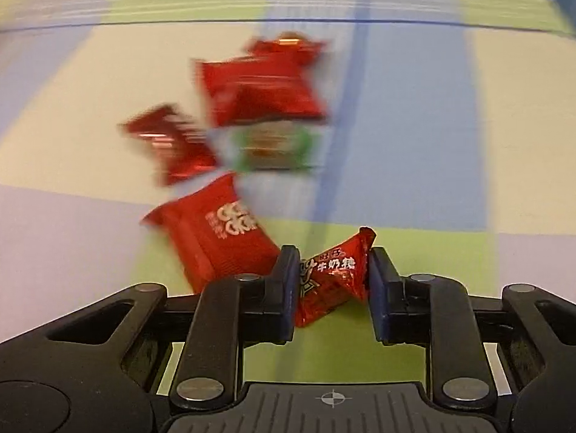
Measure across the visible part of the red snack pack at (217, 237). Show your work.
Actual size ~ 3.1 cm
Edges: (179, 261), (253, 215)
Apparent size = sqrt((253 - 179)**2 + (261 - 215)**2) = 87 px
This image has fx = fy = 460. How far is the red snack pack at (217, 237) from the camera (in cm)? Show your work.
Depth = focal length * actual size / apparent size = 460 * 3.1 / 87 = 16.4 cm
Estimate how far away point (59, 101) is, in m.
0.266
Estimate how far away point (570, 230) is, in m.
0.186
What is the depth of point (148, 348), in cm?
7.4
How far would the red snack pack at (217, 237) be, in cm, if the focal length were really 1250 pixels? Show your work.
Depth = focal length * actual size / apparent size = 1250 * 3.1 / 87 = 44.5 cm
